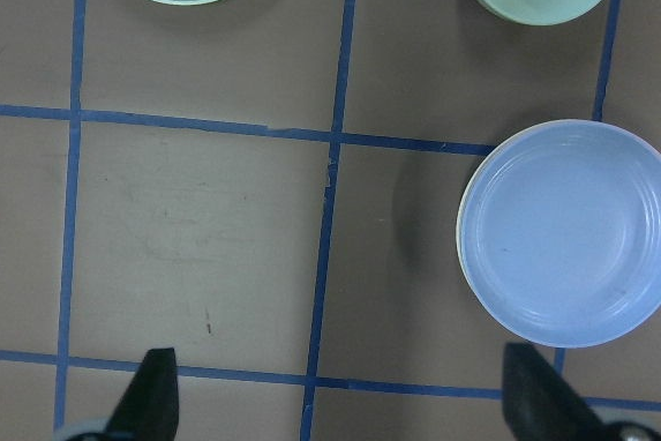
left or right from the jaws to the blue plate at column 560, row 226: right
remaining stroke from the fingertips to the blue plate at column 560, row 226: 13.5 in
